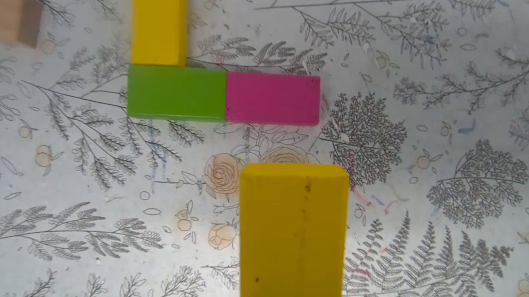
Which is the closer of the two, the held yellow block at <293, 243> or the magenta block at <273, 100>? the held yellow block
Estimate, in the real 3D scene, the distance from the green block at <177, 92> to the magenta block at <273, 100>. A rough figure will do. approx. 6 cm
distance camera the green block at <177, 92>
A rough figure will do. approx. 17 cm
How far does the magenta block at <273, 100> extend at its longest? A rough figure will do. approx. 6 cm
